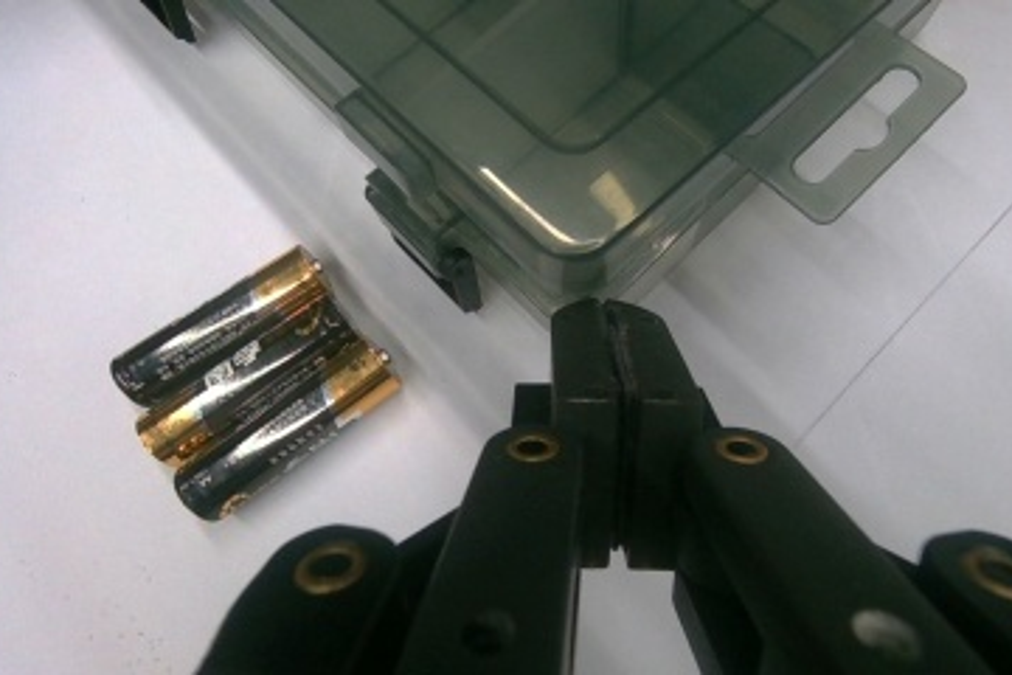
Q: How much is the distance from the lid @ (572, 99) to the black-and-gold battery @ (265, 369)?
A: around 99 millimetres
Q: What's farther from the viewpoint: the lid @ (572, 99) or the black-and-gold battery @ (265, 369)?
A: the lid
Q: Looking at this picture, how long is the black-and-gold battery @ (265, 369)?
A: around 48 millimetres
